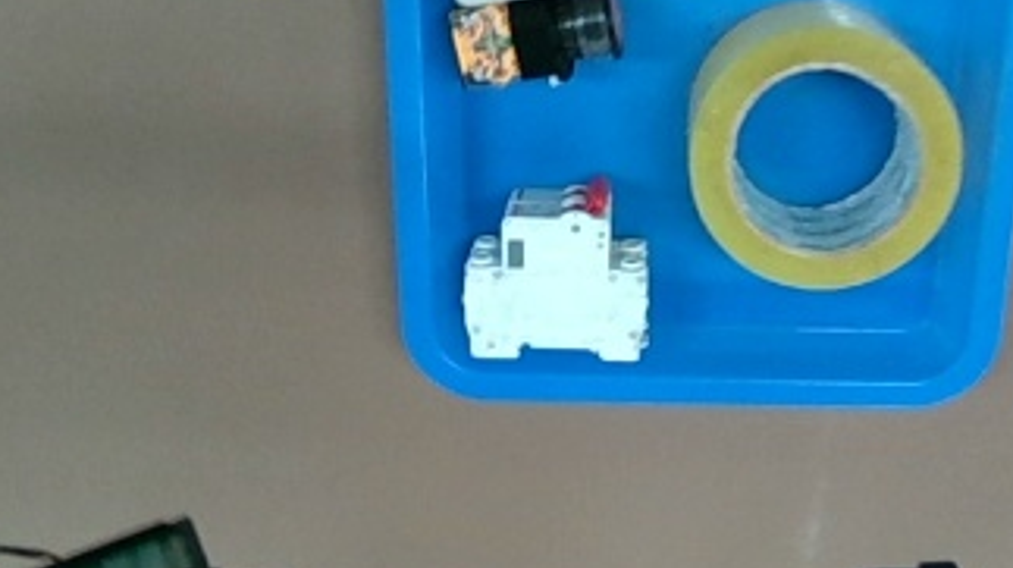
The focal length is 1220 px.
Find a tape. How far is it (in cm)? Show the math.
Position in the image: (835, 246)
Edges: (826, 1), (826, 287)
Size in the image = 287 - 1 = 286 px
Actual size ~ 11.8 cm
Depth = focal length * actual size / size in the image = 1220 * 11.8 / 286 = 50.3 cm
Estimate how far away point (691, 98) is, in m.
0.51
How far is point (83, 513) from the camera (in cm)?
60.2
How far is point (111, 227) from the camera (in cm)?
54.9
